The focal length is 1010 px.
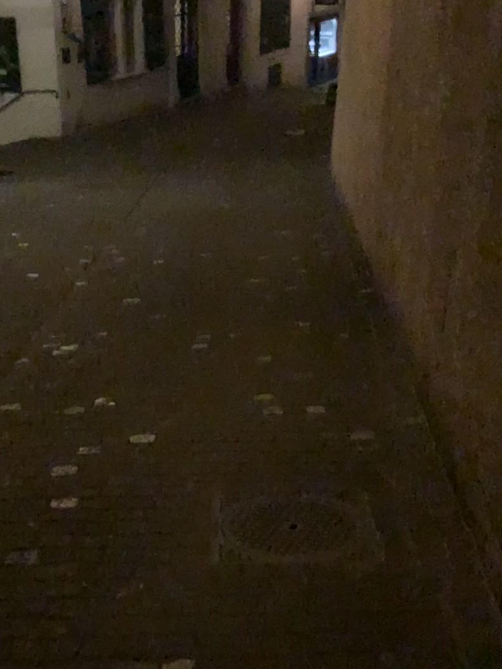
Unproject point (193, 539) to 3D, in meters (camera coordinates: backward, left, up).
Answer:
(-3.15, 0.18, -0.65)

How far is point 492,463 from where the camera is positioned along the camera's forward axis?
2.77 m

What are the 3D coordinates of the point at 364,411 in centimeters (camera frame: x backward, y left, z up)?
(-423, -47, -32)

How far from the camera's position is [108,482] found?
360 centimetres

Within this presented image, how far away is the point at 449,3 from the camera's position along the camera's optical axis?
3.95 m

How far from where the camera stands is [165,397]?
449 cm

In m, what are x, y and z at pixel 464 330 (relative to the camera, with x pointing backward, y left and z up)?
(-3.33, -0.69, 0.01)

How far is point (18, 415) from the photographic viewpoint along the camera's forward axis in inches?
169

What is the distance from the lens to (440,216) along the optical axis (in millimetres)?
3979

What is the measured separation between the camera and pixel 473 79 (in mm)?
3329

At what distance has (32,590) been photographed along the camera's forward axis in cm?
283

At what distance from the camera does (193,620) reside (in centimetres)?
265

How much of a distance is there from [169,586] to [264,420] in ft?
4.62
